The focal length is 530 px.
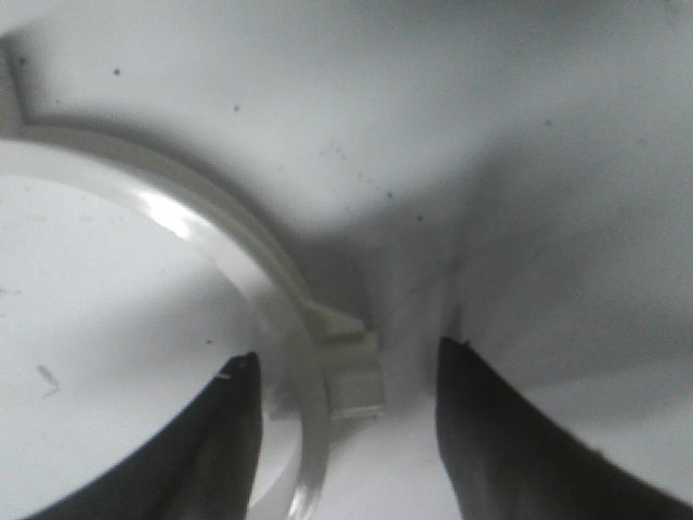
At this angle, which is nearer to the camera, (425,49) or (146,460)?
(146,460)

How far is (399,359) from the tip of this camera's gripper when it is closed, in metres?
0.018

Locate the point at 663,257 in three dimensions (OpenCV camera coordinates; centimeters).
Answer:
(7.3, 0.2, 12.3)

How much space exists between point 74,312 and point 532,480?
0.344 feet

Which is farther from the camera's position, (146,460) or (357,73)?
(357,73)

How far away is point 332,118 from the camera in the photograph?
0.113 m

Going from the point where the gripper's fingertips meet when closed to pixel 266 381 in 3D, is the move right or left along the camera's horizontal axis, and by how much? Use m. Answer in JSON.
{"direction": "left", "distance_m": 0.021}

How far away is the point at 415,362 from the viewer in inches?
5.13

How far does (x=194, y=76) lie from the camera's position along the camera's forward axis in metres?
0.110

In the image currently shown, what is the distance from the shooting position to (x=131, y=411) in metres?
0.134

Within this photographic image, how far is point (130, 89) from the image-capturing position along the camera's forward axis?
0.110 metres

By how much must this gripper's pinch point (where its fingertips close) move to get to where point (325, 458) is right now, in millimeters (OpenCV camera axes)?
(-7, 15, 3)

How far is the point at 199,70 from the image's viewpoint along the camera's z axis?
0.360 ft

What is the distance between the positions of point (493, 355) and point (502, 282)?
0.019 metres

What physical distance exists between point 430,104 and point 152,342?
0.084 metres

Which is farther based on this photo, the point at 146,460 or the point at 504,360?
the point at 504,360

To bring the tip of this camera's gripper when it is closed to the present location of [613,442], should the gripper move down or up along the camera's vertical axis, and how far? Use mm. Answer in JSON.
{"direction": "down", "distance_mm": 18}

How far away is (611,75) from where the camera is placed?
0.111 meters

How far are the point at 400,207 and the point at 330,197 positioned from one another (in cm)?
1.6

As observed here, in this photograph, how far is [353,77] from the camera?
0.363 feet

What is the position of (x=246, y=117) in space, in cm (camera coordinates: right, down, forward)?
(-2.0, -2.7, 11.3)

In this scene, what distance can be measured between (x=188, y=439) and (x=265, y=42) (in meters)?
0.076

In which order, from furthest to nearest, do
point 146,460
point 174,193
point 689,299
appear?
1. point 689,299
2. point 174,193
3. point 146,460

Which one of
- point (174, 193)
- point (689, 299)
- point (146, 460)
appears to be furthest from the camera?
point (689, 299)

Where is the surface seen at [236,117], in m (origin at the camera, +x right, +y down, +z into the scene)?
(-0.022, -0.027, 0.112)

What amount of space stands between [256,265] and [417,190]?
0.040 m

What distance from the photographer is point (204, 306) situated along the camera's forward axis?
0.125 metres
